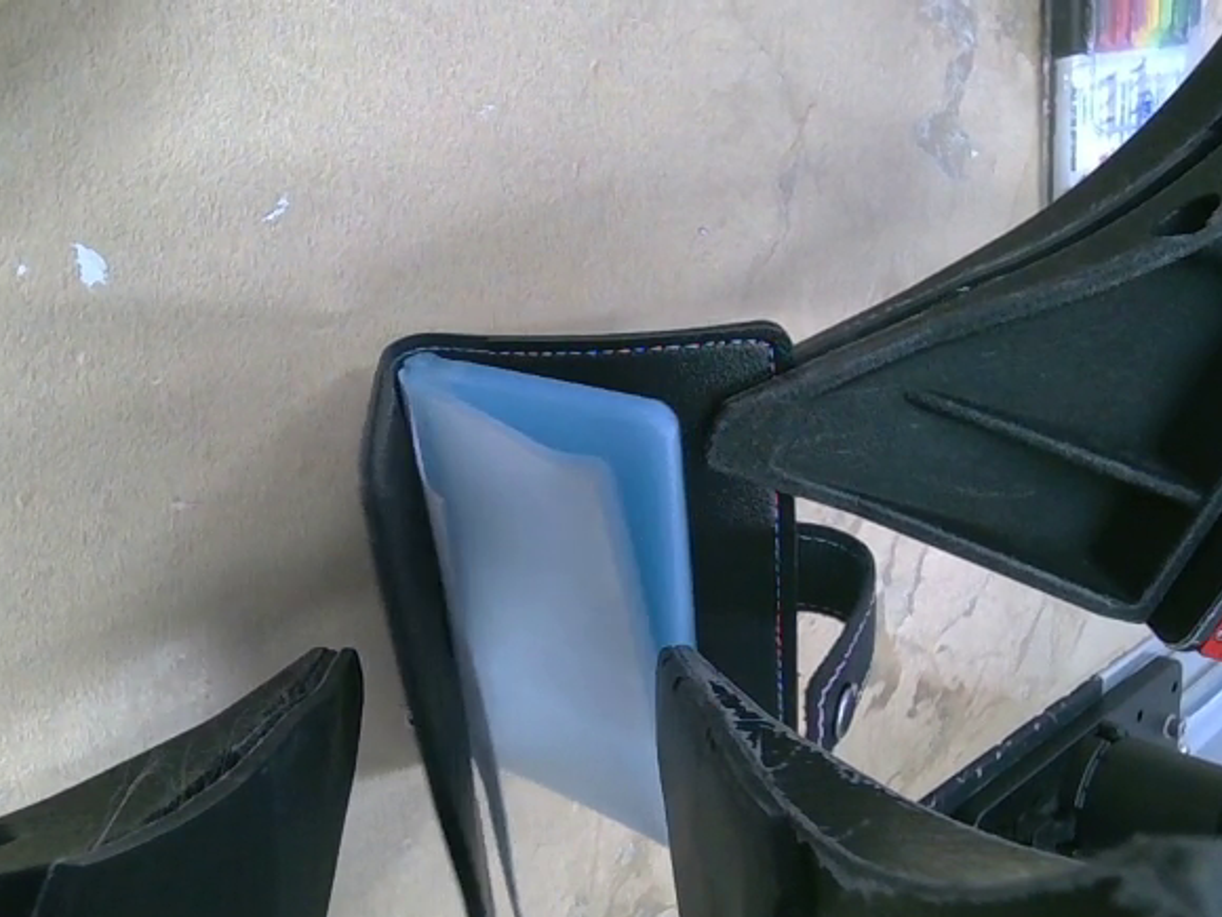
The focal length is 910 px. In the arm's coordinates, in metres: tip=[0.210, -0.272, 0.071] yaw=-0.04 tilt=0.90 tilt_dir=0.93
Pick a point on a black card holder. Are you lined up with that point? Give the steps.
Black card holder: pixel (692, 369)
Spot straight below the gripper: (408, 623)
Error right in the picture ~ 0.039 m
Error up in the picture ~ 0.050 m
Picture right, in the arm's axes = (cos(yaw), sin(yaw)) = (cos(-0.04), sin(-0.04)) = (0.999, -0.040)
Picture up, in the arm's axes = (-sin(yaw), cos(yaw)) = (0.040, 0.999)
Move = error right * picture right + error up * picture up = 0.039 * (0.999, -0.040) + 0.050 * (0.040, 0.999) = (0.041, 0.048) m
New position = tip + move = (0.210, -0.272) + (0.041, 0.048) = (0.251, -0.224) m
Distance to move = sqrt(0.041**2 + 0.048**2) = 0.063 m
Lined up (within 0.02 m)? 0.063 >= 0.02, so no
